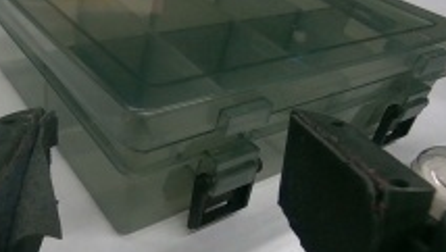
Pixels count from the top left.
(1) Range to the box located at (203, 48)? Answer in a sentence.
Solution: It's about 8.7 inches away.
(2) How far from the camera would you say the latch located at (220, 196) is? Tell me briefly.
Solution: 6.5 inches from the camera.
(3) Relative to the camera, is the point at (338, 215) nearer than the point at (207, 5)? Return a boolean.
Solution: True
(4) What is the depth value of the point at (242, 82)? Tell me briefly.
Solution: Maybe 6.0 inches.
(5) Using depth, how far is the latch located at (220, 196) from the box located at (203, 48)? Tell me briefly.
Solution: About 3.3 inches.
(6) is the camera less than 4.6 inches away from the point at (324, 63)
Return a boolean.
Solution: False
(7) Please compute the straight-line distance between the point at (298, 65) and the point at (338, 215). Answer in a sentence.
Solution: That's roughly 3.6 inches.
